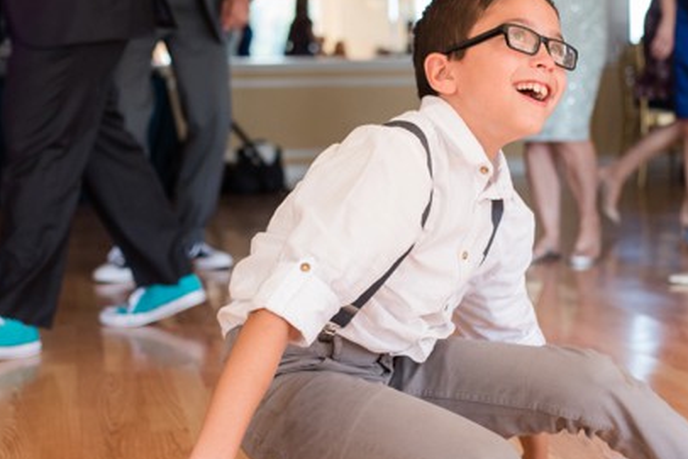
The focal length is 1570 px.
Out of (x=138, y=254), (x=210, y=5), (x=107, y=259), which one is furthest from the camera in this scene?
(x=107, y=259)

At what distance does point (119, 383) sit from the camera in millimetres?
2907

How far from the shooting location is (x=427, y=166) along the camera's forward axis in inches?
58.5

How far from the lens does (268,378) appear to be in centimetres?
133

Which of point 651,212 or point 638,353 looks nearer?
point 638,353

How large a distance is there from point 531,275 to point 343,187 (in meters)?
3.11

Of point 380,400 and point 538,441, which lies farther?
point 538,441

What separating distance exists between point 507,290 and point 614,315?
6.38 ft

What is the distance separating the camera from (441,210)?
4.98 feet

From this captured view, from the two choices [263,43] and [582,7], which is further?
[263,43]

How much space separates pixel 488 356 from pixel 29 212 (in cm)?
164

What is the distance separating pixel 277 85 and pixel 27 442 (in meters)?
7.93

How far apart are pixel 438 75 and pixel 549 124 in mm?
3146

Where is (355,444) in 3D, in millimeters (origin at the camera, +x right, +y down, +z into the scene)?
(11, 209, 1522)

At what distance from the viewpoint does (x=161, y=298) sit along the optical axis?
370cm

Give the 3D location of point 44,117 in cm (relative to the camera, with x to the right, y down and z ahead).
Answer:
(-59, -22, 313)

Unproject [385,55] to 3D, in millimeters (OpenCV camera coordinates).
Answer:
(294, -1228, 10997)

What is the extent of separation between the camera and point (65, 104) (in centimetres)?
315

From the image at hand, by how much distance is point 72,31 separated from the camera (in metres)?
3.10

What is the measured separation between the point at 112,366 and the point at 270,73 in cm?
722

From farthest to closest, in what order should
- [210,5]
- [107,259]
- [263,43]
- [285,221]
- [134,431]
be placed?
1. [263,43]
2. [107,259]
3. [210,5]
4. [134,431]
5. [285,221]

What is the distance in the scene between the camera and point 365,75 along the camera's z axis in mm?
10453

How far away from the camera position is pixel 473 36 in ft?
5.06
